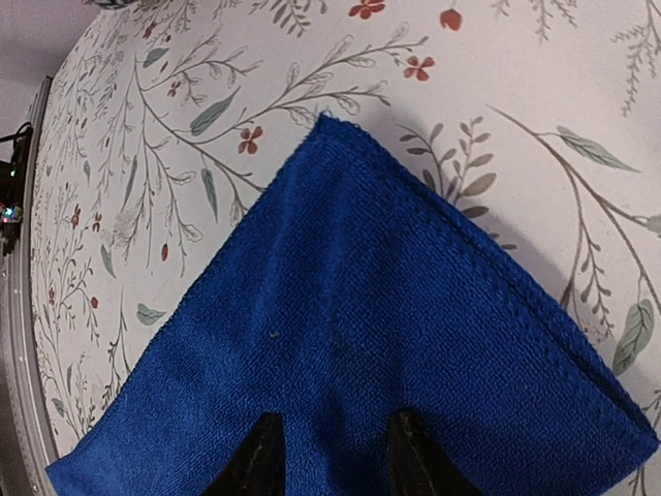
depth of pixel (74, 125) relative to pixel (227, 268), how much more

13.8 cm.

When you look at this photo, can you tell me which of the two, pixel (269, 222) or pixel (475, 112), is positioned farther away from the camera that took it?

Pixel (269, 222).

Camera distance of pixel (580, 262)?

8.2 cm.

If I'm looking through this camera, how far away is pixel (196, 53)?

18.1 cm.

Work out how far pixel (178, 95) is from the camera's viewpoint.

18.0 cm.

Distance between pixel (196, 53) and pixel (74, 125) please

19.1 cm.

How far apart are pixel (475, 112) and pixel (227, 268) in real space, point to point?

10.4 cm.

